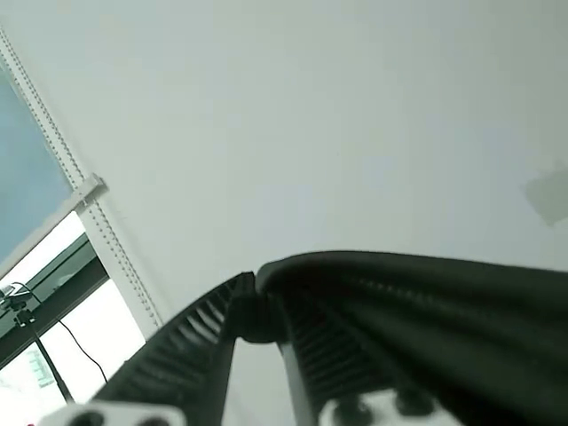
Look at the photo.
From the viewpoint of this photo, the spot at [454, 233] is 55.6cm away.
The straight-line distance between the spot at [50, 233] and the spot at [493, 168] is 69.3cm.
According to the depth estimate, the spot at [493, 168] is 56.2cm from the camera.
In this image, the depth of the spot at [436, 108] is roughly 59.2cm.
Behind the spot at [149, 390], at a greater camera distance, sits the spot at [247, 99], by 56.7cm.
